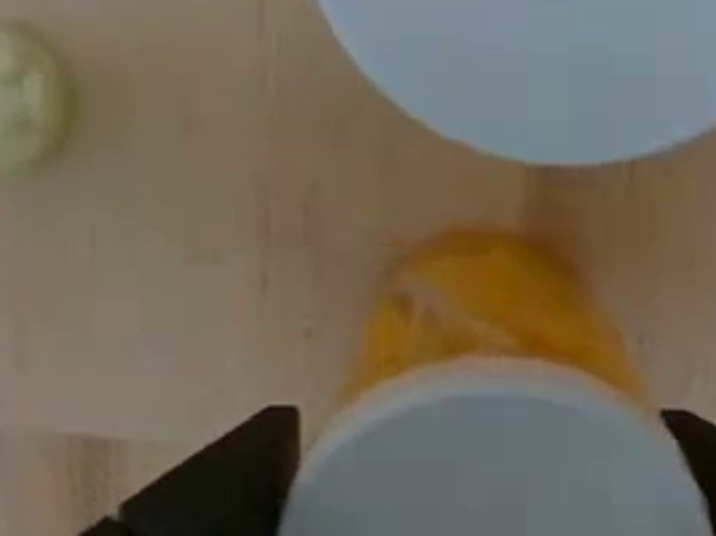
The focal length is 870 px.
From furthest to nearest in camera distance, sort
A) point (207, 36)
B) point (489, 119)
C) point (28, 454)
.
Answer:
point (28, 454) → point (207, 36) → point (489, 119)

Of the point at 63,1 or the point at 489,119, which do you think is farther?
the point at 63,1

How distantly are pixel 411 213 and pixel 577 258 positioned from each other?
29mm

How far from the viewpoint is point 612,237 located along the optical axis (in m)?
0.14

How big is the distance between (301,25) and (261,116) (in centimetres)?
1.6

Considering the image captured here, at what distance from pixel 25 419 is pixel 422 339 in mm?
96

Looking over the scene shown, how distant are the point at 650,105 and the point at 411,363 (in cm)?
3.7

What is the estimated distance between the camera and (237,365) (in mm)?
156

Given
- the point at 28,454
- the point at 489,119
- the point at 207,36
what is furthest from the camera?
the point at 28,454

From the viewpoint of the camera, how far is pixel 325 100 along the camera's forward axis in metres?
0.14

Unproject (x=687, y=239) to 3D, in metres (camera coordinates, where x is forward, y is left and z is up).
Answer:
(0.141, -0.055, 0.005)

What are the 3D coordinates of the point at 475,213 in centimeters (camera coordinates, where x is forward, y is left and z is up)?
(14.3, -2.0, 0.9)

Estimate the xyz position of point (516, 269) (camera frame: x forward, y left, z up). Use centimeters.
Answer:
(12.7, -2.3, 0.0)

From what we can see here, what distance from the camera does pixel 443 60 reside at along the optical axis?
0.230 feet

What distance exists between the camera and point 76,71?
143 mm

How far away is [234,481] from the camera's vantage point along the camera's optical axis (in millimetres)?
83

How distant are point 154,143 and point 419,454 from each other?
0.273ft

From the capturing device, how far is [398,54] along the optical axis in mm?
71

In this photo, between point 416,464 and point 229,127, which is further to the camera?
point 229,127

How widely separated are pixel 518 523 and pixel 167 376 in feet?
0.30

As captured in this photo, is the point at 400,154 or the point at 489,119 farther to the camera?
the point at 400,154

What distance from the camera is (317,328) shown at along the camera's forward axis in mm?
152

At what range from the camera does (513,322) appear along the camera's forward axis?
0.10 meters
